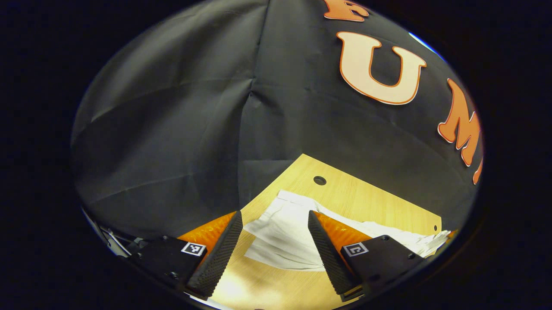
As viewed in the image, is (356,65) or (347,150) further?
(347,150)

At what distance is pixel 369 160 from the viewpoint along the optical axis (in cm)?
29.7

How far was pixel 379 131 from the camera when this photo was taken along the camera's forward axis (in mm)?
243

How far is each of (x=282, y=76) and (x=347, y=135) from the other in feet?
0.781

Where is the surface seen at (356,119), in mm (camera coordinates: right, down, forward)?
(185, -101, 266)

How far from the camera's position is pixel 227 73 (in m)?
0.281

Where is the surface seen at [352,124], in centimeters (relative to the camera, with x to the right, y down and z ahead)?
(18.0, -8.9, 28.0)

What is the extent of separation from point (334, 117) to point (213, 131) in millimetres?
342

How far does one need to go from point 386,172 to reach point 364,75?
274 mm

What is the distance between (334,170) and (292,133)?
0.584 feet

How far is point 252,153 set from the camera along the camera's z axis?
468 millimetres

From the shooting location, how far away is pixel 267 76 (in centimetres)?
30.4

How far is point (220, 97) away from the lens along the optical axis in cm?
32.4

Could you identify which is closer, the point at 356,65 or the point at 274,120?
the point at 356,65

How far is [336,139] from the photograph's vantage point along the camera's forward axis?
1.075 feet

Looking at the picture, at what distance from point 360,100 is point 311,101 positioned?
0.397 ft

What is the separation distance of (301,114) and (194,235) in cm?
35.8

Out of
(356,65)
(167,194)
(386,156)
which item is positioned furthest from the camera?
(167,194)

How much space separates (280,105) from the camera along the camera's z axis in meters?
0.356

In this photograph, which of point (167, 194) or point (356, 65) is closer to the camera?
point (356, 65)

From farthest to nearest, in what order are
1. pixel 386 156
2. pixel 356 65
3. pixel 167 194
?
1. pixel 167 194
2. pixel 386 156
3. pixel 356 65

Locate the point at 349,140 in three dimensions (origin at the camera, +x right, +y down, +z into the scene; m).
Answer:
(0.185, -0.049, 0.305)

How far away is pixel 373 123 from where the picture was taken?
9.56 inches
